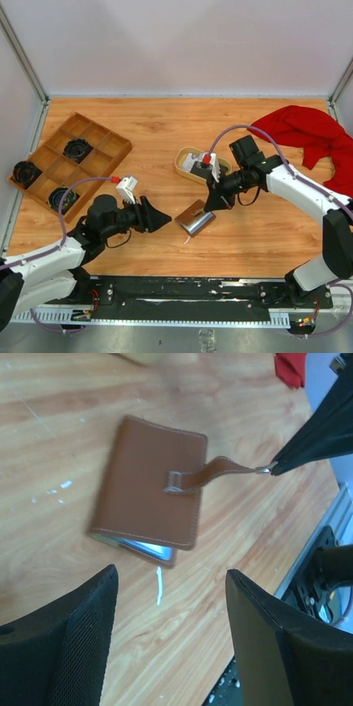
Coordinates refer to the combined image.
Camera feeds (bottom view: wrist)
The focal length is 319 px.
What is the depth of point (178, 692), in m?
0.255
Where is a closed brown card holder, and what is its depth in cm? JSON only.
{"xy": [151, 488], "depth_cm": 23.0}
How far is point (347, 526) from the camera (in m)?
0.660
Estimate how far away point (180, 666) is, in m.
0.262
